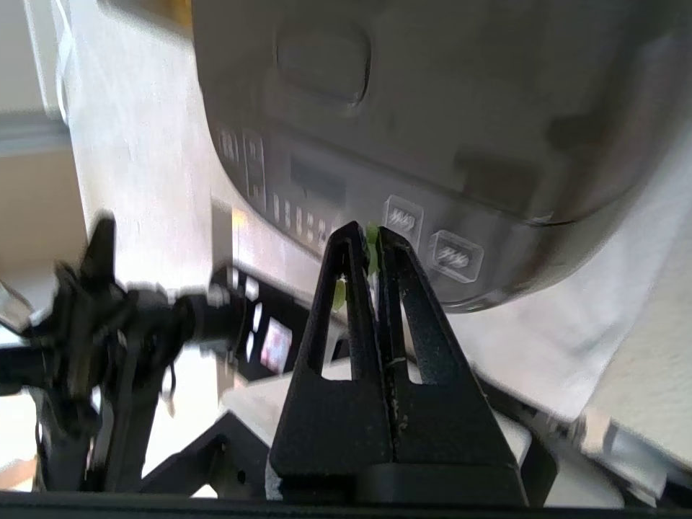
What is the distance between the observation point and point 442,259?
0.688ft

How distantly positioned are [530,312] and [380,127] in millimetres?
246

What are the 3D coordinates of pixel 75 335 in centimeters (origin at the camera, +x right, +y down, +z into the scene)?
(-29.8, 8.4, 49.6)

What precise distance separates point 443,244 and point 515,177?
43 millimetres

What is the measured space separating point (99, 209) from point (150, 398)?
677 millimetres

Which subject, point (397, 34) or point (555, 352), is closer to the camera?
point (397, 34)

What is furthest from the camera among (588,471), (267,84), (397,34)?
(588,471)

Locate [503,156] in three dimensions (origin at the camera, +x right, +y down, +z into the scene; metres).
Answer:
(0.060, -0.040, 0.180)

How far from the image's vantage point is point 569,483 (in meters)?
0.384

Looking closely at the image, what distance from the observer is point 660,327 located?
33.6 centimetres

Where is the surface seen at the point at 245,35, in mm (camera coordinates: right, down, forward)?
(-57, -127, 259)

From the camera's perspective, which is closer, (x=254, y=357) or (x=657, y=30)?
(x=657, y=30)

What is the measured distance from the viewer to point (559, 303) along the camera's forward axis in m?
0.372

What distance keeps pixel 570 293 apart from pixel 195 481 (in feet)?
1.011

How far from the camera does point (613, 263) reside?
1.119 ft

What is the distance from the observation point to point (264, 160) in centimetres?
28.5

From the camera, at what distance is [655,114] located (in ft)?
0.544

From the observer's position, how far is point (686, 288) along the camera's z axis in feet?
1.050

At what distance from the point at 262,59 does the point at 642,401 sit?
0.362m

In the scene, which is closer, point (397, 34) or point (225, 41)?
point (397, 34)

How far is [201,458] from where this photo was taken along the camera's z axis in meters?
0.310

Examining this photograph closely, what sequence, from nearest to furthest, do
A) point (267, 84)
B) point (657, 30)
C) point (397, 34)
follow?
point (657, 30), point (397, 34), point (267, 84)
